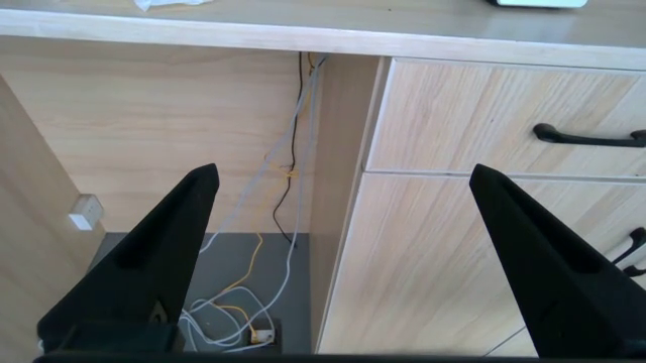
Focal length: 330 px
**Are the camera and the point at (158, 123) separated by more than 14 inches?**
yes

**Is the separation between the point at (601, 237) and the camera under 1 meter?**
yes

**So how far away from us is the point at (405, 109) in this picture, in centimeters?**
31.5 centimeters

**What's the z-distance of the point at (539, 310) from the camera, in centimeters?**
8.8 centimeters

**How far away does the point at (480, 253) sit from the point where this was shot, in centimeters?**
51.9 centimeters

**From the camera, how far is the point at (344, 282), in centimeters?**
54.1 centimeters

